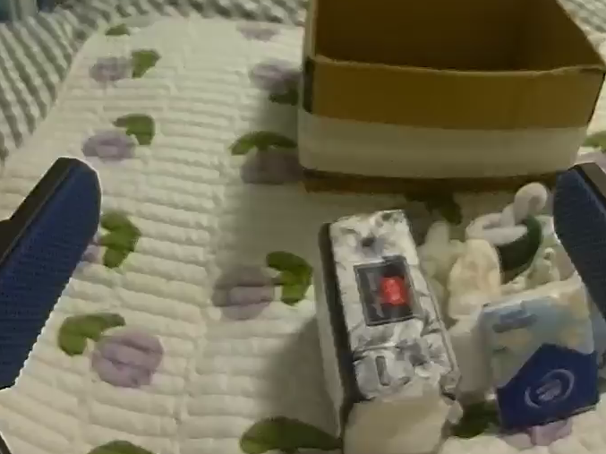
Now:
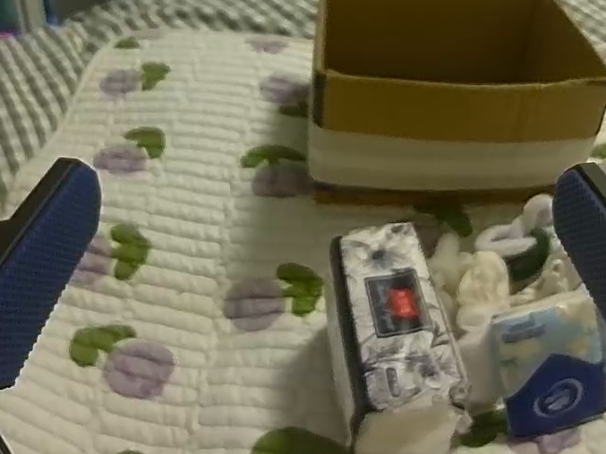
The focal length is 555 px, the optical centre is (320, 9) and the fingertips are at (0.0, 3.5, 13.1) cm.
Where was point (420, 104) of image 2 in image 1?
[411, 89]
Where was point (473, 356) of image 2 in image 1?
[464, 345]
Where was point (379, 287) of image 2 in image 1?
[369, 275]
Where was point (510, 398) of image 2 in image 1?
[501, 388]
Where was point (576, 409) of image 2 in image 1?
[568, 400]
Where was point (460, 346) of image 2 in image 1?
[451, 334]
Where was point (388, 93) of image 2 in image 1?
[379, 79]
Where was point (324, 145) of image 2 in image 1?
[315, 132]
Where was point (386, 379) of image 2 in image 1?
[376, 368]
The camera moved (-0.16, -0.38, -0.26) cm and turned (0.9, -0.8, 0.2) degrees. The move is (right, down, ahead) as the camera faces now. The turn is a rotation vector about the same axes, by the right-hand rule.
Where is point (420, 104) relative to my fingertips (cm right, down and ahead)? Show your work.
In image 1: (411, 89)
Lens distortion: small
Corrected for the turn = (411, 89) rotated by (-0.9, 0.8, -0.2) degrees = (419, 98)
Parallax in y = 98 - 104 = -6 px, too small to triangulate
Depth by eye ≈ 35.2 cm
Right of the camera ≈ 6.5 cm
Down from the camera ≈ 6.1 cm
From the fingertips = (right, down, depth) - fingertips = (6.5, 6.1, 35.2) - (0.0, 3.5, 13.1) = (6.5, 2.6, 22.1) cm
Is that point where the fingertips would close? no
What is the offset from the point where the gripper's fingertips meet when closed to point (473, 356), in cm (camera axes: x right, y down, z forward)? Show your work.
In image 1: (464, 345)
Lens distortion: too large to triangulate
Depth by eye ≈ 24.0 cm
Right of the camera ≈ 8.0 cm
Down from the camera ≈ 18.1 cm
From the fingertips = (right, down, depth) - fingertips = (8.0, 18.1, 24.0) - (0.0, 3.5, 13.1) = (8.0, 14.6, 10.9) cm
Is that point where the fingertips would close? no
